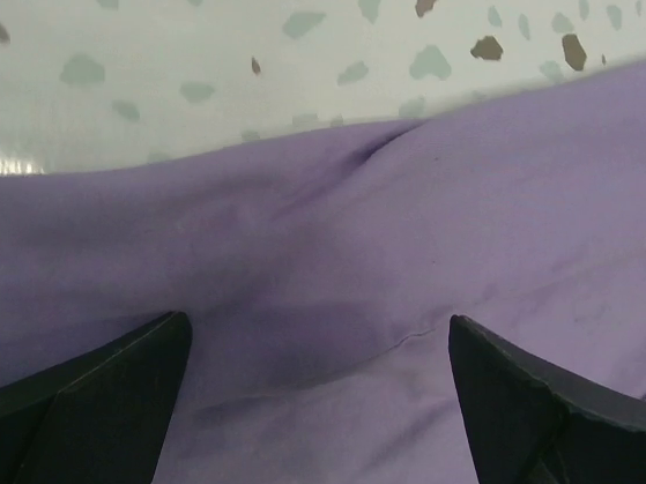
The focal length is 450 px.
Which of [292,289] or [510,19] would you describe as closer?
[292,289]

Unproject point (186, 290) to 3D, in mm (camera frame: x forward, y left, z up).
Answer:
(150, 45, -16)

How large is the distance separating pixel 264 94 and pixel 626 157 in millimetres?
208

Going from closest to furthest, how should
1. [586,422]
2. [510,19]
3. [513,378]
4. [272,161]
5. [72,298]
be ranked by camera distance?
[586,422] < [513,378] < [72,298] < [272,161] < [510,19]

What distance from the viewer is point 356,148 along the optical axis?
17.2cm

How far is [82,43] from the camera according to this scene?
136 mm

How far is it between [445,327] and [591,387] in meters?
0.113

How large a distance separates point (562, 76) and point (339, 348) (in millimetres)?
179

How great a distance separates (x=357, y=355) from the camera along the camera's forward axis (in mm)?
179

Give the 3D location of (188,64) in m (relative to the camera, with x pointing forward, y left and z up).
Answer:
(0.149, 0.044, 0.058)

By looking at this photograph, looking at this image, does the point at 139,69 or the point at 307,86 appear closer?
the point at 139,69

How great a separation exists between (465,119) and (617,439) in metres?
0.157

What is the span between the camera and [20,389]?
0.281 feet

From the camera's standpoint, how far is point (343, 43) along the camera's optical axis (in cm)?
17.2

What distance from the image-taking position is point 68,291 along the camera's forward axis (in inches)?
5.29

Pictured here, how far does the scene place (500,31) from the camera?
0.676ft

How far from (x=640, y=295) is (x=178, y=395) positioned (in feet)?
0.865

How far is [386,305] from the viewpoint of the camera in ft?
0.596

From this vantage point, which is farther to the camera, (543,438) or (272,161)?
(272,161)

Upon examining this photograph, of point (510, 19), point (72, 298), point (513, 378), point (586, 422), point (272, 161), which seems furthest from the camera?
point (510, 19)

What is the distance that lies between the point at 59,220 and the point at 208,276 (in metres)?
0.046

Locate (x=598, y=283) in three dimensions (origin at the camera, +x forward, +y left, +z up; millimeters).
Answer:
(243, -153, -23)

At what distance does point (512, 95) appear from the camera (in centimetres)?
21.0
